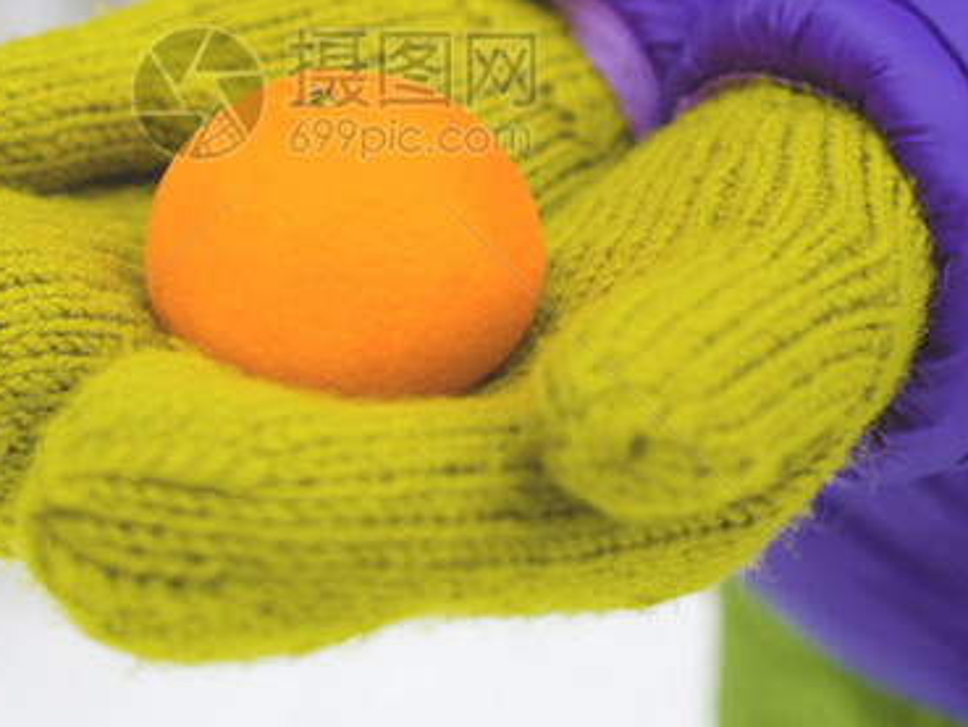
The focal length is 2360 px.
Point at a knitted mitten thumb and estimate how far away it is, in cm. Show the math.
Pixel: (733, 308)
Edges: (607, 507), (853, 114)
Span in pixels = √((853 - 607)² + (507 - 114)²) = 464 px
Physical span ≈ 7.5 cm
Distance = focal length · physical span / span in pixels = 2360 · 7.5 / 464 = 38.1 cm
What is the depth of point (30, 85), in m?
0.454
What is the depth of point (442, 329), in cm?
43.4
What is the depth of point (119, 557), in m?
0.358
